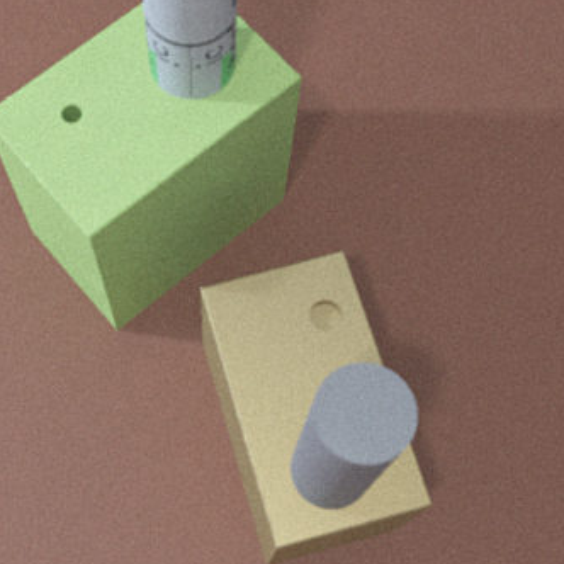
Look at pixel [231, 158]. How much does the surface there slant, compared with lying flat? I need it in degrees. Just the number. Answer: 90
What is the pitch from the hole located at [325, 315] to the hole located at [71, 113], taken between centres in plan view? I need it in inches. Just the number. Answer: 3.3
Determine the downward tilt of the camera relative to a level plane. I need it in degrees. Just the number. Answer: 69
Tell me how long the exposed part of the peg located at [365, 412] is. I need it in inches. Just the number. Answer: 2.5
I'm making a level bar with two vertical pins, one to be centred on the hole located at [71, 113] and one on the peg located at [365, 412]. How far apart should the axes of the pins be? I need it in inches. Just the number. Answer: 4.5
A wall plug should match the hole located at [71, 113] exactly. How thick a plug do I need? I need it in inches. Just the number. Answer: 0.2
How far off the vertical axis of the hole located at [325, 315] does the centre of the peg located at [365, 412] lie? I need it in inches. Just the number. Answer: 1.7
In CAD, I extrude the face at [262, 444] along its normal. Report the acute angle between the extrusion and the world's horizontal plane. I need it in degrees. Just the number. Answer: 90
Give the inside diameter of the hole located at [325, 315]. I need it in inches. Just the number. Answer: 0.4
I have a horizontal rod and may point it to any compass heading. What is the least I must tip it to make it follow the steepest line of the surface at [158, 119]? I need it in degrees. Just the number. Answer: 0
